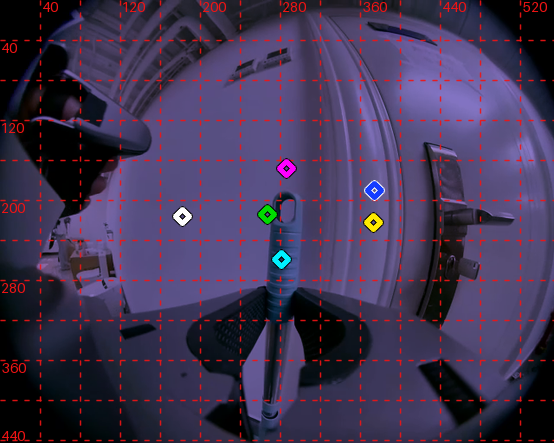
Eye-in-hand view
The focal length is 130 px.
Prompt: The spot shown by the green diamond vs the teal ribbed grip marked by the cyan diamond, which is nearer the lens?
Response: teal ribbed grip marked by the cyan diamond

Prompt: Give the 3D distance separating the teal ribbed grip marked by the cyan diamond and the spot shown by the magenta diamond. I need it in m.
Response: 0.167

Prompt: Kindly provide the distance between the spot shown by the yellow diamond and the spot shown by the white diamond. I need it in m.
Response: 0.428

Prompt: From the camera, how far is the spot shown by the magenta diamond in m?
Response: 0.212

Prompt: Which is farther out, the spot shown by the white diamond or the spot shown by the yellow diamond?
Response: spot shown by the white diamond

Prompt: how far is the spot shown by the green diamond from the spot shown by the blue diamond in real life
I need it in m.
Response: 0.168

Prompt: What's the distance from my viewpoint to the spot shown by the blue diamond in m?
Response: 0.156

